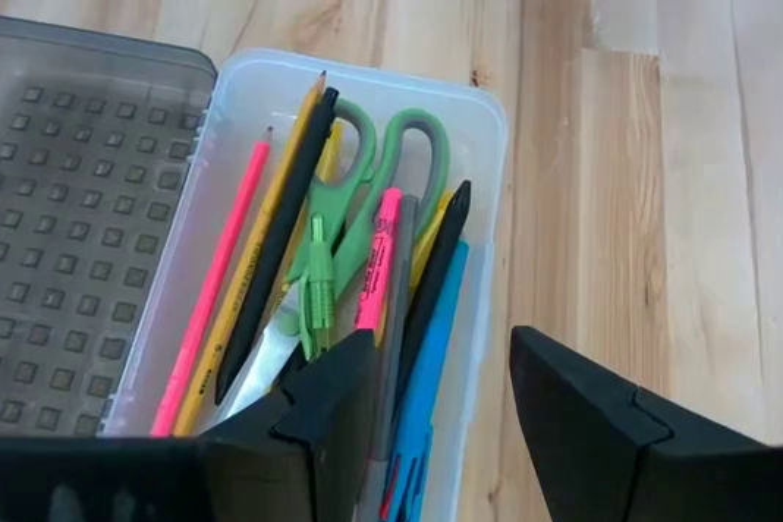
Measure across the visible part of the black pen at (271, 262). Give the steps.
Actual size ~ 14.3 cm
Endpoints: (224, 398), (333, 90)
Apparent size = sqrt((333 - 224)**2 + (398 - 90)**2) = 327 px
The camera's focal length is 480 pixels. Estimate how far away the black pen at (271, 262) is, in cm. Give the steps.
Depth = focal length * actual size / apparent size = 480 * 14.3 / 327 = 21.0 cm
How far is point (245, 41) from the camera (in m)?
0.263
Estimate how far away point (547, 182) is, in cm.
24.4
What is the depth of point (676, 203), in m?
0.242
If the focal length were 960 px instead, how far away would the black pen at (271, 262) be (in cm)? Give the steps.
Depth = focal length * actual size / apparent size = 960 * 14.3 / 327 = 42.0 cm
